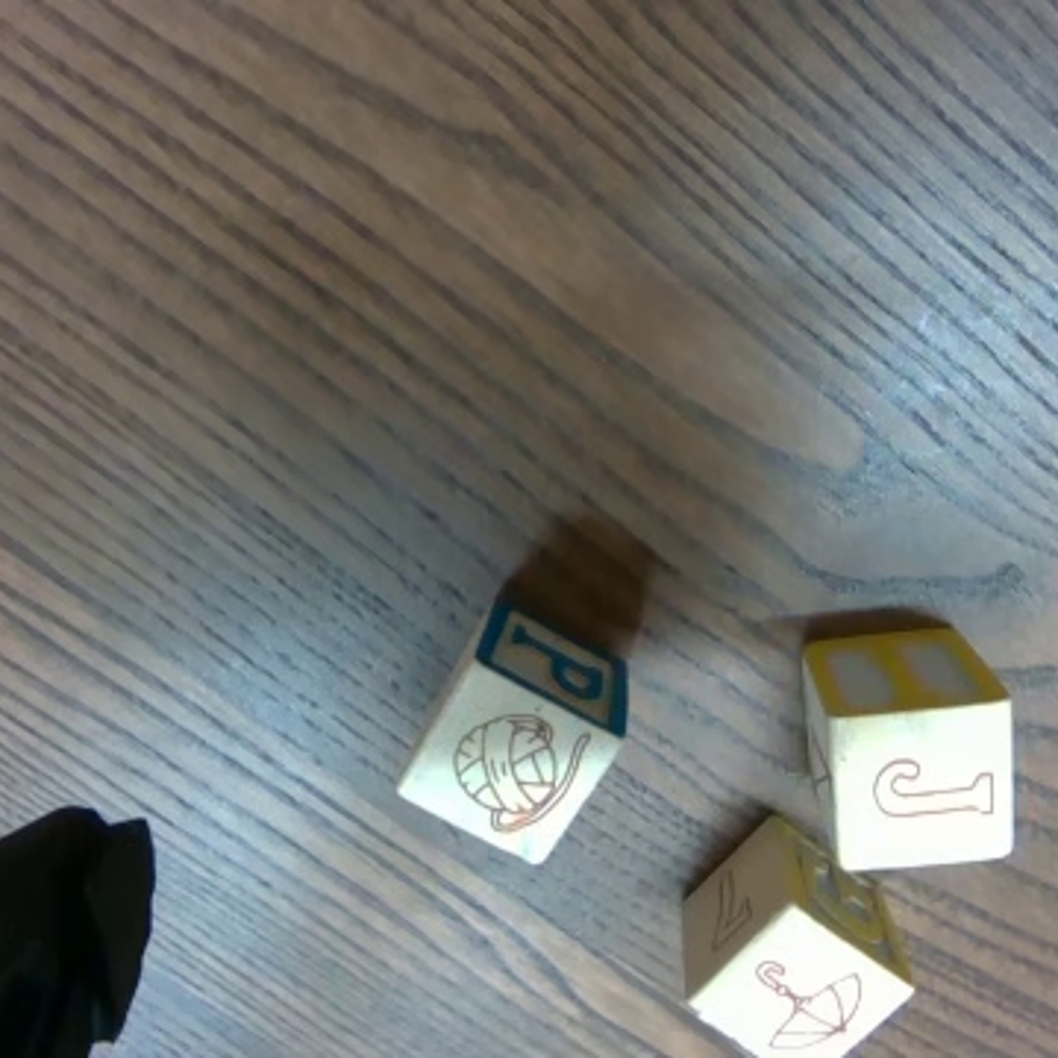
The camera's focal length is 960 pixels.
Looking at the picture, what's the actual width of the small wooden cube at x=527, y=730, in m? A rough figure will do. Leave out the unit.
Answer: 0.03
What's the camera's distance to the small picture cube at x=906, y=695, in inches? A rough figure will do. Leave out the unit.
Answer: 6
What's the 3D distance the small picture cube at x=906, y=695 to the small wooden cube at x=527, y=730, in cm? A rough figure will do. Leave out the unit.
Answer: 6
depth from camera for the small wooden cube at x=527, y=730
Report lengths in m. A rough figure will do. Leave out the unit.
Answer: 0.16
